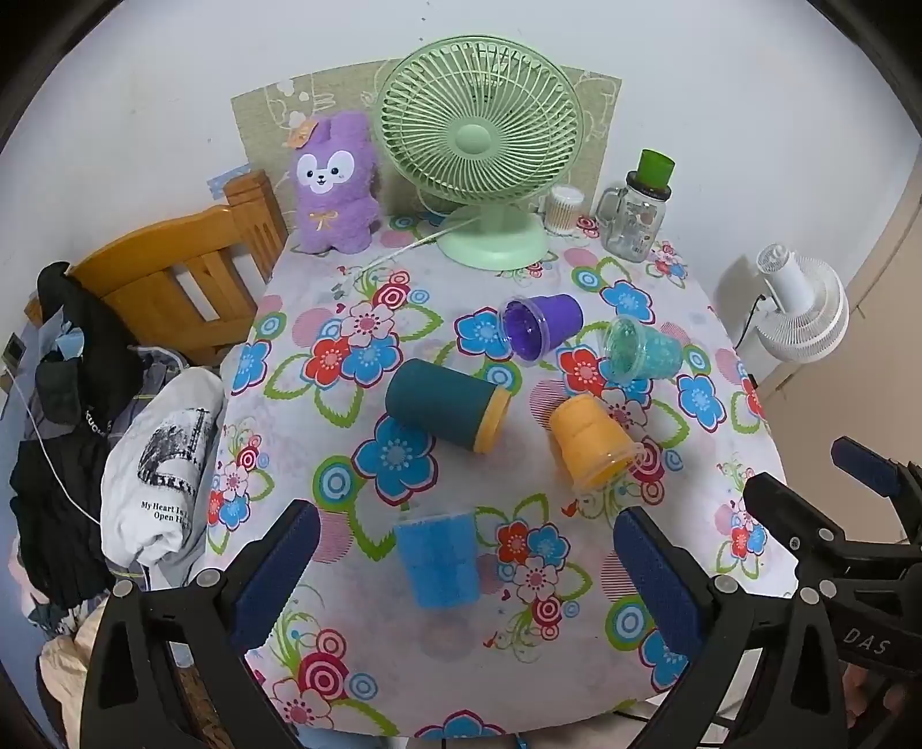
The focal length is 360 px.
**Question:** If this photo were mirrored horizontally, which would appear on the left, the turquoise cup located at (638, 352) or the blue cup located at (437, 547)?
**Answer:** the turquoise cup

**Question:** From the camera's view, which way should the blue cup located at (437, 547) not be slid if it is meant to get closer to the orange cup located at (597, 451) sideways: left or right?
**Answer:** left

